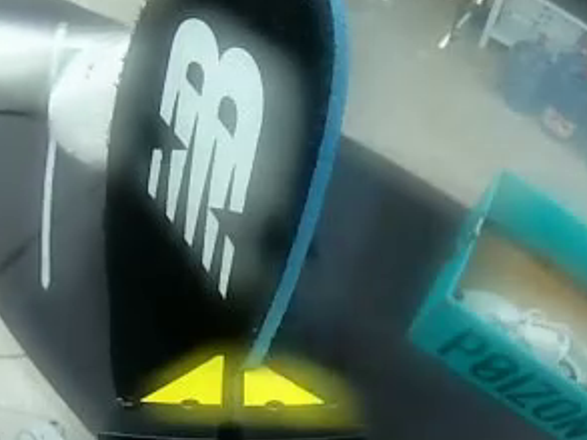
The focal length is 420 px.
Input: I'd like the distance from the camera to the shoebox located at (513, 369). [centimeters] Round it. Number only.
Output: 50
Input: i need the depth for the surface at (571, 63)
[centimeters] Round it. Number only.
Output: 193
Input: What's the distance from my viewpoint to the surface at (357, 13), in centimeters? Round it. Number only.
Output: 267
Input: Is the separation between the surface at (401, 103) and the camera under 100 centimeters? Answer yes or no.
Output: no
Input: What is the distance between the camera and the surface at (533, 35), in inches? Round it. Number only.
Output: 87
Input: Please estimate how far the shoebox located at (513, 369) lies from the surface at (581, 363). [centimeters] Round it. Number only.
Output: 17
